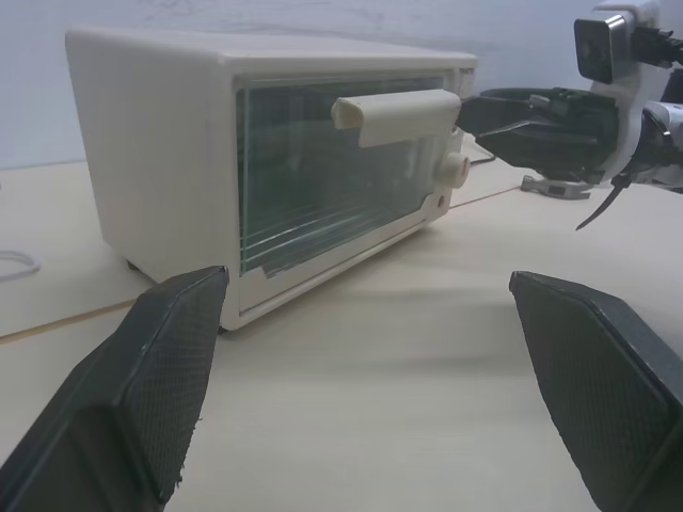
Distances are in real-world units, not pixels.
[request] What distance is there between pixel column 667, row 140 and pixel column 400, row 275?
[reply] About 21.4 cm.
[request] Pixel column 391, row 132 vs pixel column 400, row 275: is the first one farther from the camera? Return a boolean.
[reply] False
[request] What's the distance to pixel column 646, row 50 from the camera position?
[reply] 24.3 cm, roughly.
